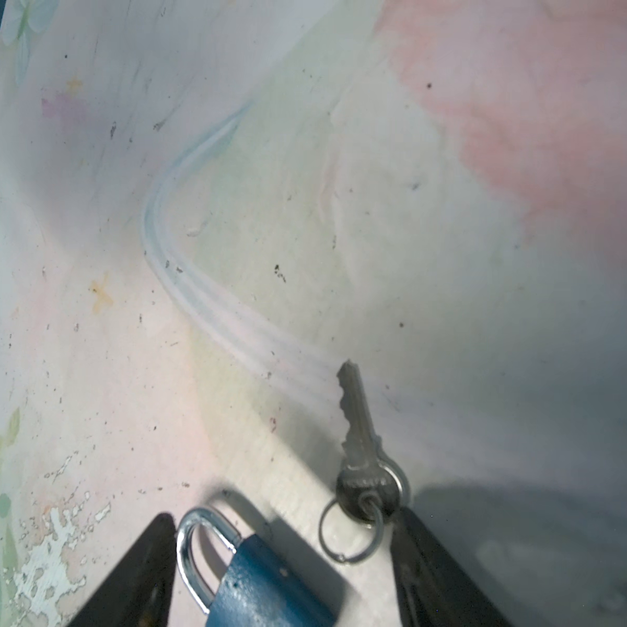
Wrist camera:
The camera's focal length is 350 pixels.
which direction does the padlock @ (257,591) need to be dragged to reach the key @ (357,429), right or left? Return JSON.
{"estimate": "right"}
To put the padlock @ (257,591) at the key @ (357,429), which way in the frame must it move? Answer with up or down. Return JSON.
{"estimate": "up"}
